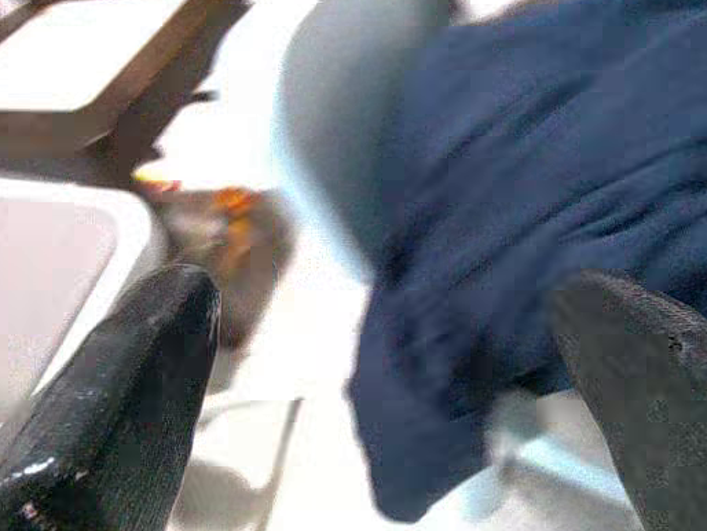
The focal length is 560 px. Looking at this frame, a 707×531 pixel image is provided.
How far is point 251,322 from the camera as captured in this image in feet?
3.001

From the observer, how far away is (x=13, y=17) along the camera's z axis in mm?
861

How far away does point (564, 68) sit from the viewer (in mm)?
224

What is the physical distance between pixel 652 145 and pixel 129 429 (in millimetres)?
186

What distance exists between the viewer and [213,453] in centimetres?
79.2

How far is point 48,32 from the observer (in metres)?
0.806

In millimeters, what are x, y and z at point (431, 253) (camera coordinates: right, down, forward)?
(32, -5, 229)

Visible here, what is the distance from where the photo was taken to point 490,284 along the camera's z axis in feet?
0.661

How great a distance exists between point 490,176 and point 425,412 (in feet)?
0.324

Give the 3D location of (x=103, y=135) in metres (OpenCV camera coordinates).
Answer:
(-0.262, -0.136, 0.589)

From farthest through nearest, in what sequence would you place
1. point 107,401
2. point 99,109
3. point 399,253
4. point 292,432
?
point 292,432
point 99,109
point 399,253
point 107,401

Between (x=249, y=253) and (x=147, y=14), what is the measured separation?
41.2 cm

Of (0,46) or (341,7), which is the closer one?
(341,7)

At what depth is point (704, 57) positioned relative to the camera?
0.675ft

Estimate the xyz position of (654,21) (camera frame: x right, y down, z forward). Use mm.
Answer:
(126, -102, 231)

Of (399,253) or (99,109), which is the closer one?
(399,253)

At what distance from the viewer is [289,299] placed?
942mm

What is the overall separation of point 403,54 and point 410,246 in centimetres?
13.1

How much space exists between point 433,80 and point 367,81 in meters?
0.050

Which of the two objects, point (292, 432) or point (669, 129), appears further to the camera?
point (292, 432)

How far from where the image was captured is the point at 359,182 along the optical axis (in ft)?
0.992

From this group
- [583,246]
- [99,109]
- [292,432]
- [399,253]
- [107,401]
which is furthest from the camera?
[292,432]

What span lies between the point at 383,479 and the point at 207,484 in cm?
53.8
